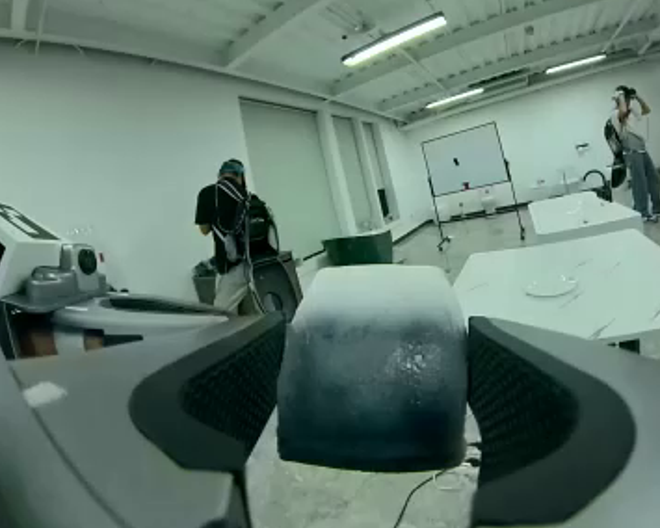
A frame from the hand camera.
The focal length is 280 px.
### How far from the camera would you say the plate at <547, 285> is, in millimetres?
Close to 686 millimetres.

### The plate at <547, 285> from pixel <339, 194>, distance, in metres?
3.874 metres

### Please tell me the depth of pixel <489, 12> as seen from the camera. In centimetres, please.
203.3 centimetres or so.

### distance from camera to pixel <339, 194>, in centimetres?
Pixel <339, 194> sits about 434.3 centimetres away.

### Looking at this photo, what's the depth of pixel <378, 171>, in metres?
Roughly 4.975 metres from the viewpoint.

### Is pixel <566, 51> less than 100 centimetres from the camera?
Nope

